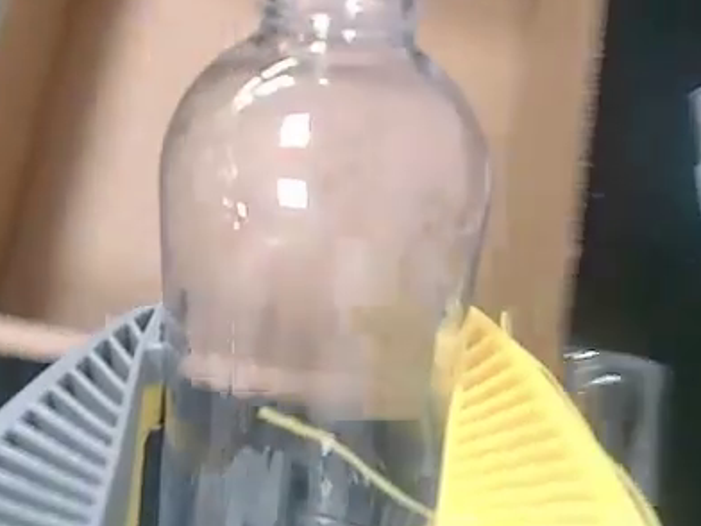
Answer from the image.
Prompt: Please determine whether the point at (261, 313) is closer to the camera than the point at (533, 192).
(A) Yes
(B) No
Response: (A) Yes

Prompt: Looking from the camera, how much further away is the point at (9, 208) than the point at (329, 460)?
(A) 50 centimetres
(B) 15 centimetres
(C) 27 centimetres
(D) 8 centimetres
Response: (B) 15 centimetres

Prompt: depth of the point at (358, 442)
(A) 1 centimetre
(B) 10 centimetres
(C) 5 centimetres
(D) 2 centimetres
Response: (B) 10 centimetres

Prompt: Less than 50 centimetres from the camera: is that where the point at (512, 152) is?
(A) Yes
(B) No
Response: (A) Yes

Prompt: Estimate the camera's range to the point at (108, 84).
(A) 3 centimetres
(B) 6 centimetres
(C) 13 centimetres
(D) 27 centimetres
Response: (D) 27 centimetres

